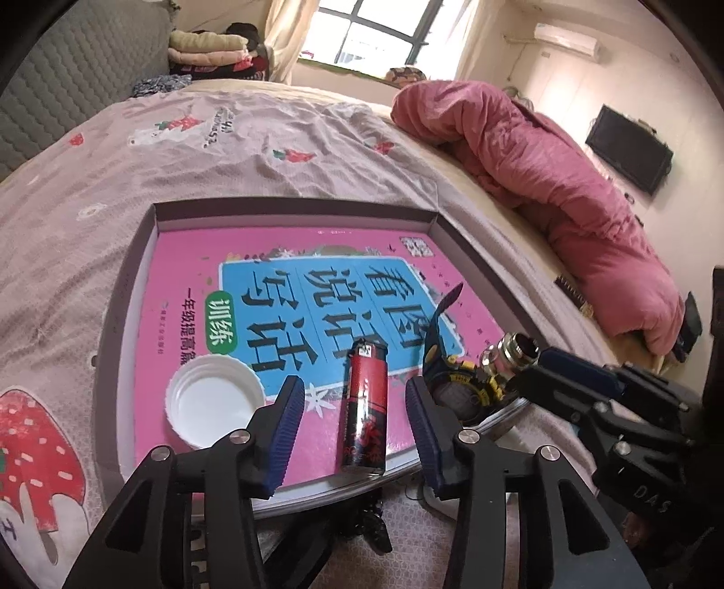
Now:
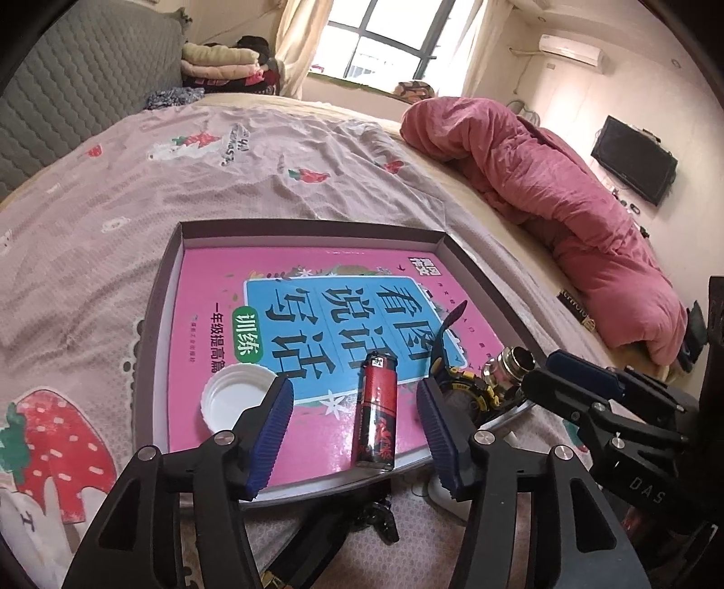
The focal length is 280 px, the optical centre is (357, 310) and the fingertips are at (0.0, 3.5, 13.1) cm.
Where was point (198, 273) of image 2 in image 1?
[172, 257]
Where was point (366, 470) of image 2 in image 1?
[353, 474]
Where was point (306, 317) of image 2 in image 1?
[285, 302]
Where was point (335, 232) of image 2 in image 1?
[320, 210]
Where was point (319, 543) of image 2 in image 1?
[306, 554]
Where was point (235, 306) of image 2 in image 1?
[209, 291]
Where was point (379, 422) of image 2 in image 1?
[367, 420]
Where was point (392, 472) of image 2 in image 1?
[383, 476]
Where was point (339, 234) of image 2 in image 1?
[325, 212]
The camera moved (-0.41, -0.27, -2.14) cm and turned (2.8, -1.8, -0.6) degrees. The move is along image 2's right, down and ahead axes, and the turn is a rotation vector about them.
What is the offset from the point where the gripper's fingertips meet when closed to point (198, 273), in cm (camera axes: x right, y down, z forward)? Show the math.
Match in image 1: (172, 257)
Lens distortion: too large to triangulate
Depth ≈ 20.7 cm
Right of the camera ≈ -13.4 cm
Down from the camera ≈ -3.1 cm
Offset = (right, down, depth) - fingertips = (-13.4, -3.1, 20.7) - (0.0, 3.5, 13.1) = (-13.4, -6.6, 7.6) cm
Would the fingertips close on that exact spot? no
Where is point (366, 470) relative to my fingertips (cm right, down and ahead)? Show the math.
Match in image 1: (353, 474)
Lens distortion: noticeable, but triangulation still works here
With the camera's turn undone = (353, 474) rotated by (-2.8, 1.8, 0.6) degrees = (360, 493)
Shift in y = 493 - 470 = 23 px
Pixels from centre = 493 - 310 = 183 px
Depth = (focal length * move down - pixels from centre * move ahead) / shift = (280 * (-0.27) - 183 * (-2.14)) / 23 = (-75.6 - (-391.62)) / 23 = 316.02 / 23 = 13.7 cm
Right of the camera ≈ 0.5 cm
Down from the camera ≈ 8.8 cm
Offset = (right, down, depth) - fingertips = (0.5, 8.8, 13.7) - (0.0, 3.5, 13.1) = (0.5, 5.3, 0.6) cm
Would the fingertips close on that exact spot? no
